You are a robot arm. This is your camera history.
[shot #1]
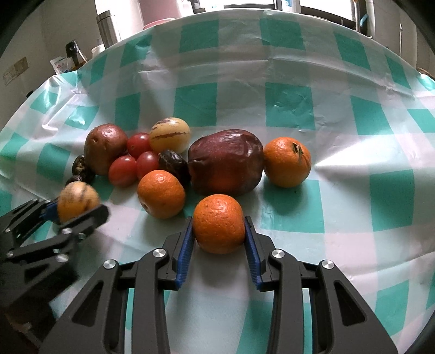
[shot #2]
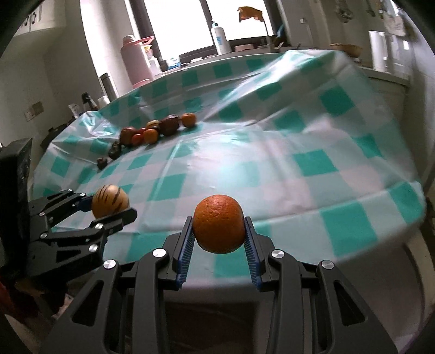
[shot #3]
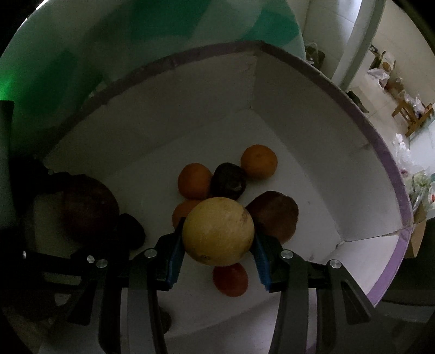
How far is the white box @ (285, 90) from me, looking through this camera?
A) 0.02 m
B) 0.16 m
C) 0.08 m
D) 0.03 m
B)
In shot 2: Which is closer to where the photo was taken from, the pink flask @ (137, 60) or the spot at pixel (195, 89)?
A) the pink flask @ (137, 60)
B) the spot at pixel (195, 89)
B)
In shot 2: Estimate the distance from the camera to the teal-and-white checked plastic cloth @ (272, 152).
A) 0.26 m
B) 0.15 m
A)
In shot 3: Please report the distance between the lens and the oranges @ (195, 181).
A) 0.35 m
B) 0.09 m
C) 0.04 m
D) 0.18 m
D)
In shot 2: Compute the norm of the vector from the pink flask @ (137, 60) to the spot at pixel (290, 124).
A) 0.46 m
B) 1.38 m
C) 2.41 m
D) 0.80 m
D)
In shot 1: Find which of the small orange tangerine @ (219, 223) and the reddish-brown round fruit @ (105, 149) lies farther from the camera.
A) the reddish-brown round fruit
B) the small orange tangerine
A)
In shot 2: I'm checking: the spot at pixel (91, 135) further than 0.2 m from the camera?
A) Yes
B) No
A)
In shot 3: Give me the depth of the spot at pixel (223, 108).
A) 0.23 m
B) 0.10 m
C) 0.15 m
A)
